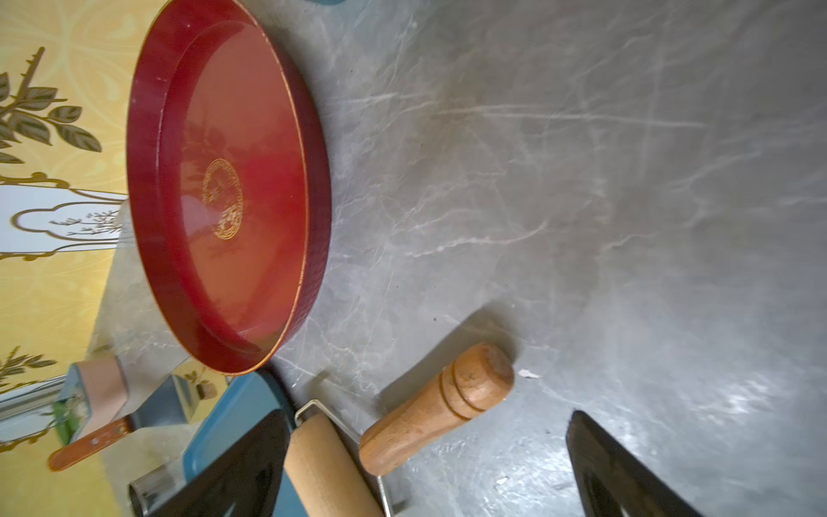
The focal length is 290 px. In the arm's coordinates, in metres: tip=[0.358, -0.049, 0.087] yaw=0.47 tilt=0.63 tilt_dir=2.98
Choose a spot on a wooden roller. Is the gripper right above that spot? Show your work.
Wooden roller: at (472, 384)
Spot straight below the gripper: (481, 359)
Gap right in the image ≈ -0.003 m
Gap up in the image ≈ -0.013 m
Image right, in the arm's axes = (cos(yaw), sin(yaw)) = (cos(0.47), sin(0.47)) = (0.892, 0.453)
Image up, in the arm's axes = (-sin(yaw), cos(yaw)) = (-0.453, 0.892)
Move = gap right · image right + gap up · image up = -0.003 · (0.892, 0.453) + (-0.013) · (-0.453, 0.892) = (0.003, -0.013) m
Target = tip + move = (0.358, -0.049) + (0.003, -0.013) = (0.361, -0.062) m
Length of the move = √(0.003² + (-0.013)²) = 0.013 m
Lined up (within 0.02 m)? 0.013 < 0.02, so yes
